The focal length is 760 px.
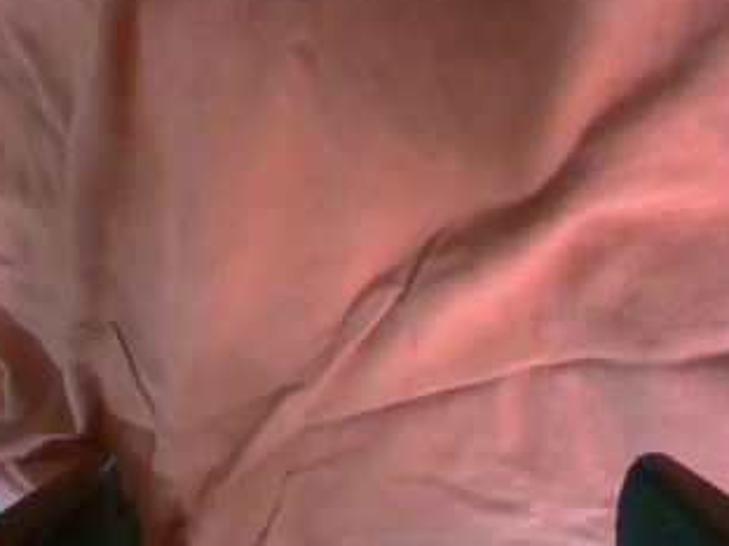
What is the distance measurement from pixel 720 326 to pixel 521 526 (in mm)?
89

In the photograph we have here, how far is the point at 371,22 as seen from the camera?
0.184m

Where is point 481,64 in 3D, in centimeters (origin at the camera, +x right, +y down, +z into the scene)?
(2.6, -4.7, 16.8)

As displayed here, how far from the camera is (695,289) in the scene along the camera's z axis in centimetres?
15.8

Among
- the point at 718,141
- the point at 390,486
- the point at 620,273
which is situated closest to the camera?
the point at 718,141

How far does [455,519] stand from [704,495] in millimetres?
161

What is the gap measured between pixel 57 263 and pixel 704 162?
11.61 inches

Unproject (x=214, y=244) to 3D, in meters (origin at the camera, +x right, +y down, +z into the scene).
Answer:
(-0.052, -0.010, 0.264)

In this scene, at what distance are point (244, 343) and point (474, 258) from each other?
11.0 centimetres

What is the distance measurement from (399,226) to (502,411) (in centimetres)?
5.7

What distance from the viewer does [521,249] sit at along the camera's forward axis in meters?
0.179

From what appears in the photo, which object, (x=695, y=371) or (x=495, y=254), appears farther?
(x=495, y=254)

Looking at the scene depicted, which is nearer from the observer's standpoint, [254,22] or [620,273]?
[620,273]

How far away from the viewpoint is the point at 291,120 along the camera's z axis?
0.707 feet

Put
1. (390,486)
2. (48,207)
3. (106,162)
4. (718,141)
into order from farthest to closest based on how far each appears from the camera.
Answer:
(48,207) → (106,162) → (390,486) → (718,141)

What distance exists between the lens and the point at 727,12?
134 millimetres

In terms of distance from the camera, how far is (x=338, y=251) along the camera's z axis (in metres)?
0.225

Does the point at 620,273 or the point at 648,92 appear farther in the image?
the point at 620,273

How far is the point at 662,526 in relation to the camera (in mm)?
84

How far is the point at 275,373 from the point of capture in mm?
265

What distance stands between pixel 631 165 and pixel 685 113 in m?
0.016

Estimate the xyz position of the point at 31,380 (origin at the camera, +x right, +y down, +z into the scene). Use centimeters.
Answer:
(-17.8, 5.7, 41.3)

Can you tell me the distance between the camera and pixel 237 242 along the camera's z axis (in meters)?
0.255
